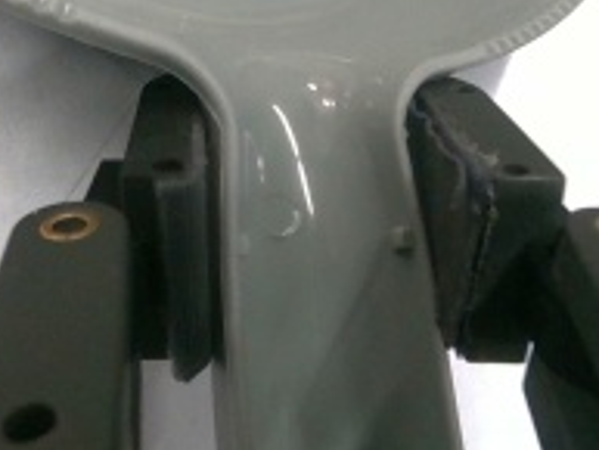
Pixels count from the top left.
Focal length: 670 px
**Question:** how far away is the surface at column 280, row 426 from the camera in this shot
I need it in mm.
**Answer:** 81 millimetres or so.

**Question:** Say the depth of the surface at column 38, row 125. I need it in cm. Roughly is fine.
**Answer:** The depth is 10 centimetres.

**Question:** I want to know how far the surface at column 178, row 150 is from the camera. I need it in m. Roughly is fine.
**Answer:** Close to 0.08 metres.

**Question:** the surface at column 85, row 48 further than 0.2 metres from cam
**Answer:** no

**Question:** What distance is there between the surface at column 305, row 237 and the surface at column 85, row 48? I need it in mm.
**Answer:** approx 48 millimetres

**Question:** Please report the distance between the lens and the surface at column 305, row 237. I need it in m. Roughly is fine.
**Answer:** Close to 0.09 metres.

